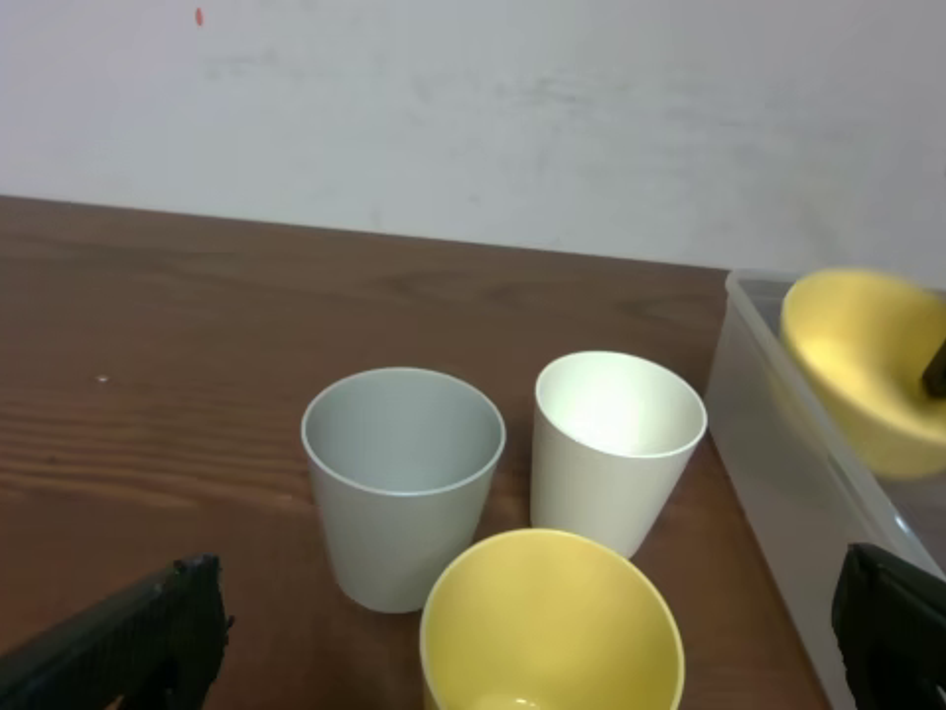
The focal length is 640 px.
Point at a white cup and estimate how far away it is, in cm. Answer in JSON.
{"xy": [619, 411], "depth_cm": 32.1}
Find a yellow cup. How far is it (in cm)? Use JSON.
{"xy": [864, 324], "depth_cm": 37.1}
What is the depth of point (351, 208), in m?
0.58
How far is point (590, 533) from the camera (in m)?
0.28
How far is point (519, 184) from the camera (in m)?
0.57
